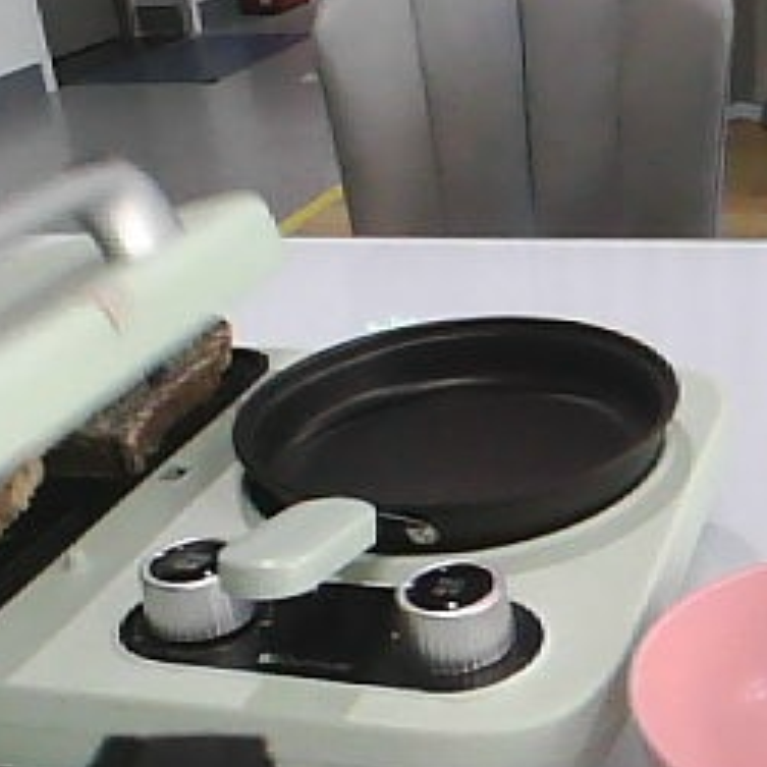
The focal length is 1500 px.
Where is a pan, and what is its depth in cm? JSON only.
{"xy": [487, 429], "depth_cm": 58.8}
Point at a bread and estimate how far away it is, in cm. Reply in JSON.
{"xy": [120, 441], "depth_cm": 56.4}
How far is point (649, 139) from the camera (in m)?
1.80
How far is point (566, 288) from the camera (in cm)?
88.5
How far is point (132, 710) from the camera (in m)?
0.44
